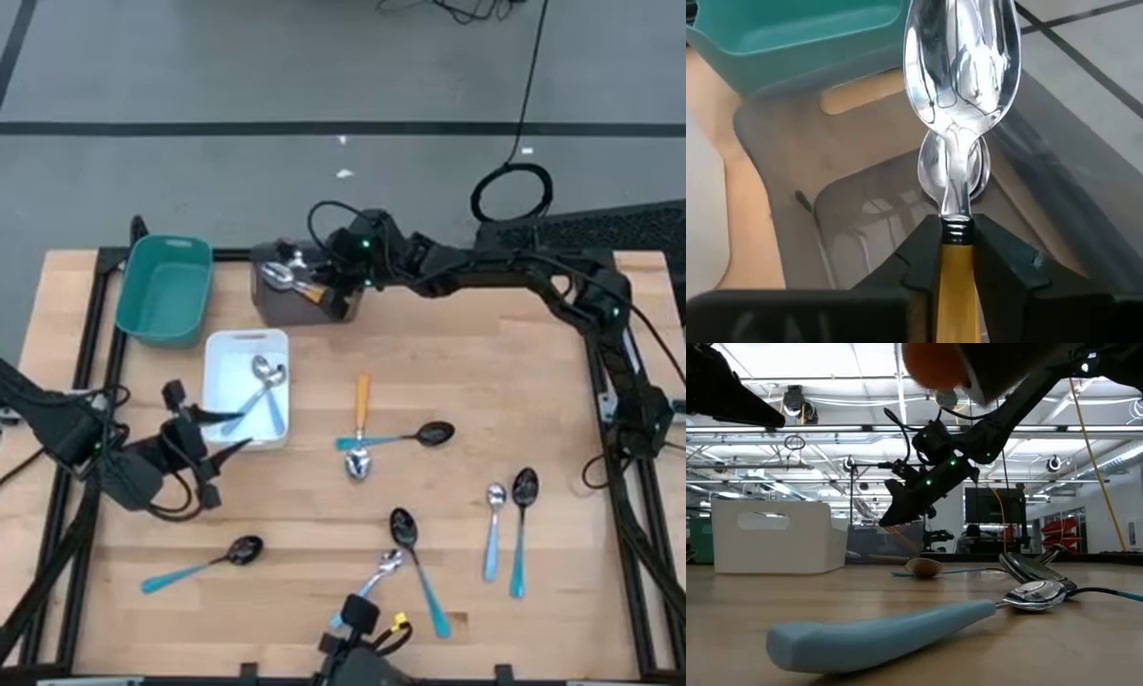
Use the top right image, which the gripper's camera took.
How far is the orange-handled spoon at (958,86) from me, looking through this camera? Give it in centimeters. 11.2 centimeters
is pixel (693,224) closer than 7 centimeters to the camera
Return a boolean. False
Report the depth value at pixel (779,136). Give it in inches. 9.9 inches
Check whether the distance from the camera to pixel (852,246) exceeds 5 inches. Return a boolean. True
